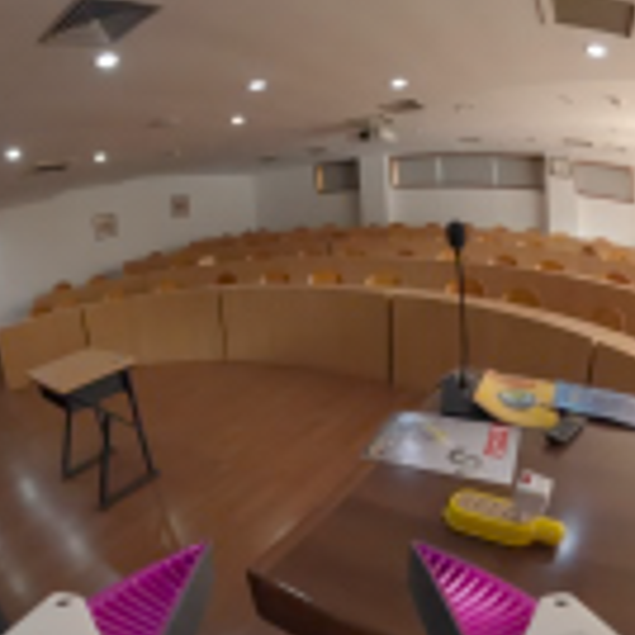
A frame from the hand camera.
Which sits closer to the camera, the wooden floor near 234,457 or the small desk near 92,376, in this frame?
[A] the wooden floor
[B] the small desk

B

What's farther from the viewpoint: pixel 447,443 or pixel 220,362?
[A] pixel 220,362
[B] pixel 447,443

A

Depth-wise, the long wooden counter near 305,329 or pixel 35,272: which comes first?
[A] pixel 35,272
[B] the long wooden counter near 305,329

B

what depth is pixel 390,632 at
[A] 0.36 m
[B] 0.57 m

A

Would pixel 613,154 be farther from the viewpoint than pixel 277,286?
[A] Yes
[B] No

A

